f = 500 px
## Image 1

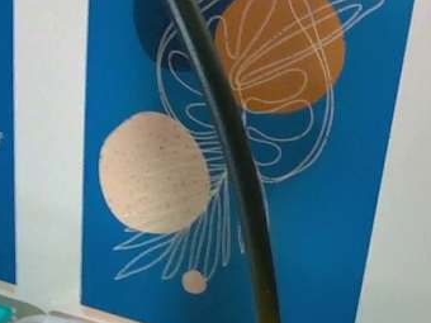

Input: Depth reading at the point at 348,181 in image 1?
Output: ~582 millimetres
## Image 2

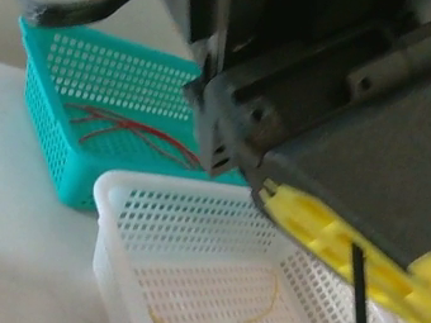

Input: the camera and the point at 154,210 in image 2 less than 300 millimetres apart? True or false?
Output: false
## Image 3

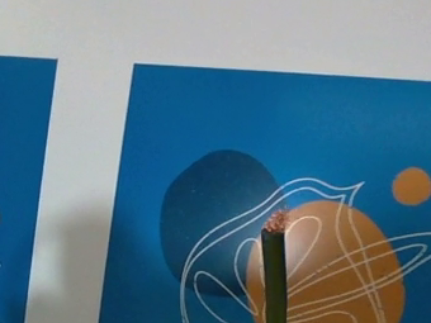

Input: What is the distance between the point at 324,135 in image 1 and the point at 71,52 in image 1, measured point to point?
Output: ~368 millimetres
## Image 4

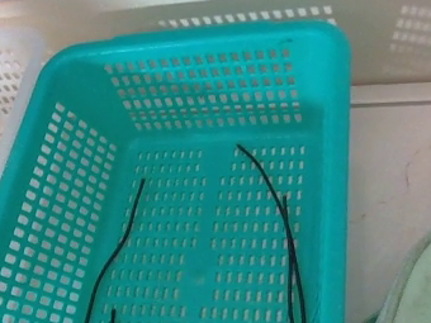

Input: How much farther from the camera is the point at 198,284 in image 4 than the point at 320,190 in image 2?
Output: 317 millimetres
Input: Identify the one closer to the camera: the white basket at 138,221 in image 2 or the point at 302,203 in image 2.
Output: the point at 302,203 in image 2
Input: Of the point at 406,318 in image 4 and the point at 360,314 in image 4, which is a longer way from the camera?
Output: the point at 360,314 in image 4
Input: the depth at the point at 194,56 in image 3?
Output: ~568 millimetres
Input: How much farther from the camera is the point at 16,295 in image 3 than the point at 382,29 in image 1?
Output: 139 millimetres
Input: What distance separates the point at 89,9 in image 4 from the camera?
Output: ~474 millimetres
